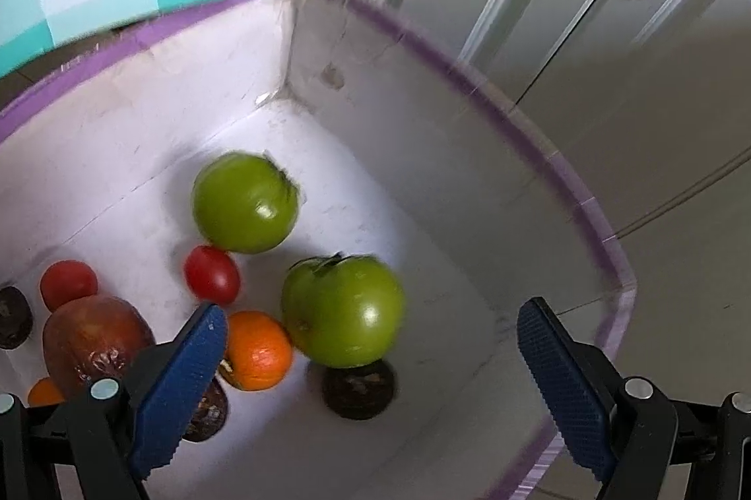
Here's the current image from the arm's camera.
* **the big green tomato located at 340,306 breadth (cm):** 5.8
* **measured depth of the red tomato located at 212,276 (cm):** 19.9
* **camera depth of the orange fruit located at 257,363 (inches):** 6.9
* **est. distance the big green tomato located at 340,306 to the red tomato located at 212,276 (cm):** 7.5
